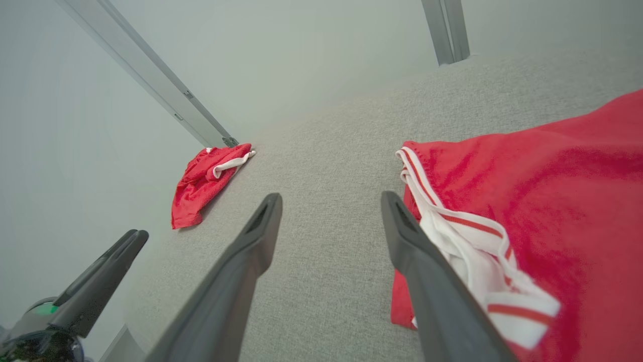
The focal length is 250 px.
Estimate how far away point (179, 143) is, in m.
1.099
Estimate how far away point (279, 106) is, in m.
0.970
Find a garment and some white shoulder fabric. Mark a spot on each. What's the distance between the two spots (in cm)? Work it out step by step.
Garment: at (211, 170), depth: about 49.3 cm
White shoulder fabric: at (235, 162), depth: about 48.4 cm
Offset across the image: about 5.4 cm
Depth offset = 49.3 - 48.4 = 0.9 cm
Total distance = sqrt(offset across the image^2 + depth offset^2) = sqrt(5.4^2 + 0.9^2) = 5.5 cm
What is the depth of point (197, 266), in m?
0.359
